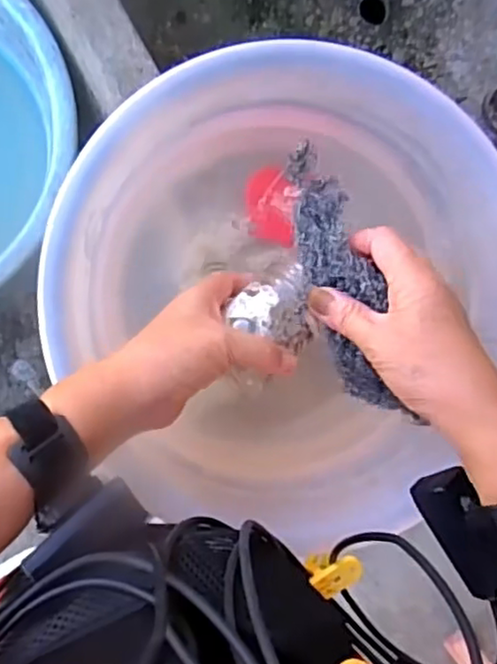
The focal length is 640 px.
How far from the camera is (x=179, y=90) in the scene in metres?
0.432

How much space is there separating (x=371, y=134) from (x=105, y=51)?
23.1 centimetres

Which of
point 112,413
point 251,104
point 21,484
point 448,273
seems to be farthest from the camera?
point 448,273

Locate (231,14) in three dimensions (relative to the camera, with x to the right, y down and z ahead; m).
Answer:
(-0.020, -0.369, 0.722)

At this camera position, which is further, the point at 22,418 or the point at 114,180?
the point at 114,180

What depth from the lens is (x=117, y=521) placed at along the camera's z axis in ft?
1.232

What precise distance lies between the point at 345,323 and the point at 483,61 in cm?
52.9

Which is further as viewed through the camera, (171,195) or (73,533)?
(171,195)

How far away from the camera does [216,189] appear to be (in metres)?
0.527

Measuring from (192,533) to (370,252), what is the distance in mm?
201

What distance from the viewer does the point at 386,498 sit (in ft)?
1.593

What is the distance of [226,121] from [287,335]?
173 millimetres

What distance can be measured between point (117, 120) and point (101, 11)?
0.547 feet

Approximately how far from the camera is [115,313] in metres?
0.496

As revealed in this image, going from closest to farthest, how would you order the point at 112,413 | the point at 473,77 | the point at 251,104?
the point at 112,413, the point at 251,104, the point at 473,77

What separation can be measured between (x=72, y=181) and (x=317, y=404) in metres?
0.267

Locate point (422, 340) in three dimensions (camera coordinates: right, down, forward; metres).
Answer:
(0.096, 0.004, 0.374)

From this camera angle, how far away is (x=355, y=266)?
1.350 ft

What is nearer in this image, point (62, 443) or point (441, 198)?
point (62, 443)

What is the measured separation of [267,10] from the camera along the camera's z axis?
0.734 m

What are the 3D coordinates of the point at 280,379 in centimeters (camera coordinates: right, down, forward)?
(2.6, 3.8, 54.7)

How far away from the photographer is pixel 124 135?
425 mm

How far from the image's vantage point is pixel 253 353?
16.20 inches
